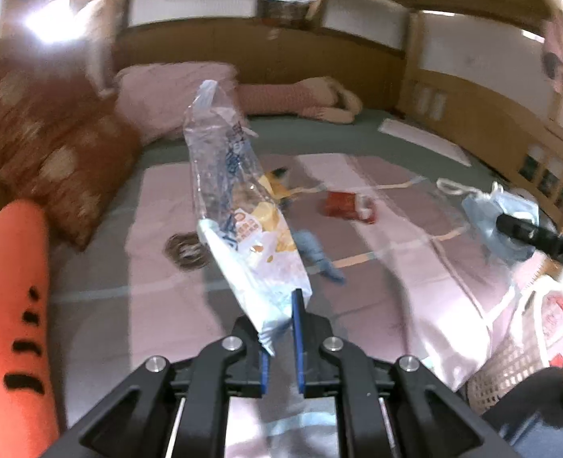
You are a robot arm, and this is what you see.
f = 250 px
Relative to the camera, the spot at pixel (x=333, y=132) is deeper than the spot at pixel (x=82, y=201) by 59.2 cm.
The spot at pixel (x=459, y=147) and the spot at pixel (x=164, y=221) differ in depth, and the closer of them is the spot at pixel (x=164, y=221).
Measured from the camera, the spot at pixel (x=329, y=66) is 127.1 cm away.
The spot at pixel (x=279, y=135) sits 80.7 cm from the camera.
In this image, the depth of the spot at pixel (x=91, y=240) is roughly 34.2 cm.
